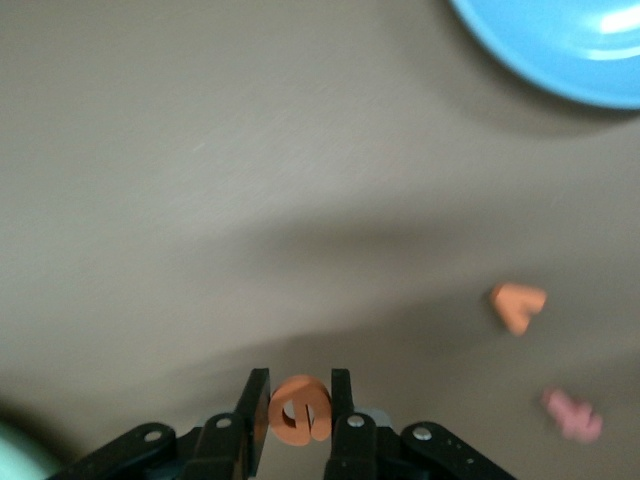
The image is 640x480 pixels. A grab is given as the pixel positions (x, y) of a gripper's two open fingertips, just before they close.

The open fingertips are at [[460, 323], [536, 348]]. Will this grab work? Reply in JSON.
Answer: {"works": false, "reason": "slips"}

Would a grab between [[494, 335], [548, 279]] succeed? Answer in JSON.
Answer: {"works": true}

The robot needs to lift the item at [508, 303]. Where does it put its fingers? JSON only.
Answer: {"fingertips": [[486, 340], [548, 268]]}

